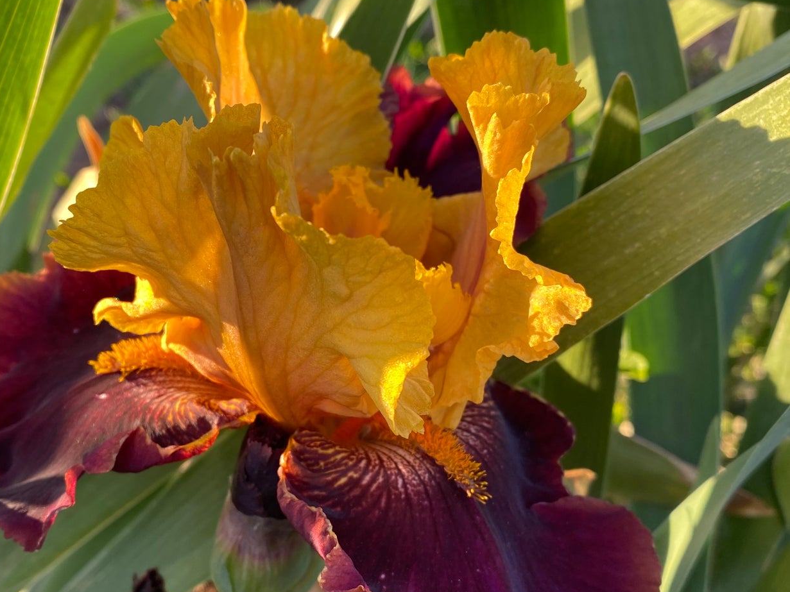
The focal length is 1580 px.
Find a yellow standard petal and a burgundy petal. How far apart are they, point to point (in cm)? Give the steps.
Yellow standard petal: pixel (253, 274), depth ≈ 27.2 cm
Burgundy petal: pixel (488, 583), depth ≈ 27.5 cm
Offset across the image ≈ 6.8 cm
Depth offset = 27.5 - 27.2 = 0.3 cm
Straight-line distance = √(offset across the image² + depth offset²) = √(6.8² + 0.3²) = 6.8 cm
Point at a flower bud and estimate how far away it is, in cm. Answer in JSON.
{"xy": [260, 533], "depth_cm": 29.6}
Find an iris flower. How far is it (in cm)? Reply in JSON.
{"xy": [335, 376], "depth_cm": 28.0}
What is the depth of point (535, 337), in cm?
26.9
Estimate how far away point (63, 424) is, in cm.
30.3
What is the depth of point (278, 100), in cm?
30.7
